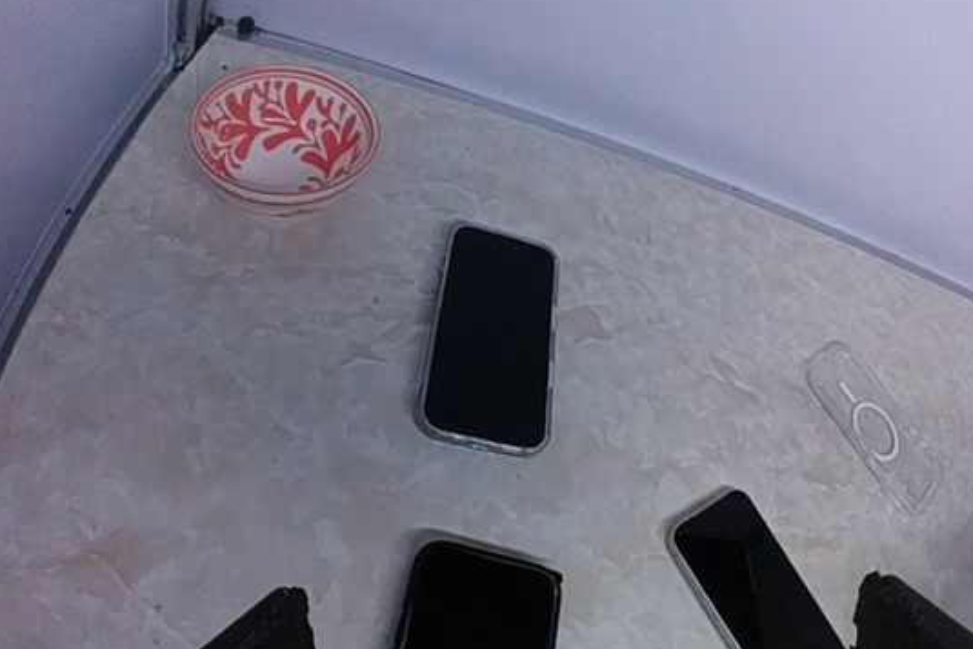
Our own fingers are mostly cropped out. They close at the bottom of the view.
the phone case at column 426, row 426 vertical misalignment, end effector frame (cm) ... 11 down
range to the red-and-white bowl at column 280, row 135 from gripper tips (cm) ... 38
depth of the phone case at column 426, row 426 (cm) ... 33
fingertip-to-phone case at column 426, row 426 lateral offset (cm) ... 8 to the left
